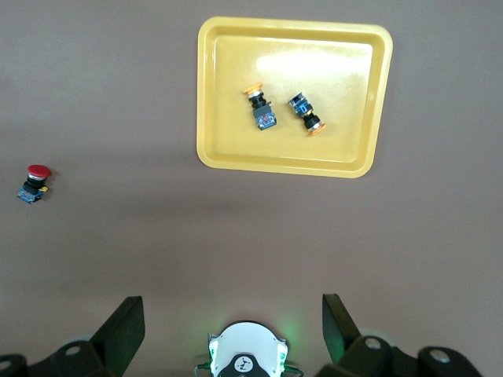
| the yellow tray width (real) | 13.0 in. |
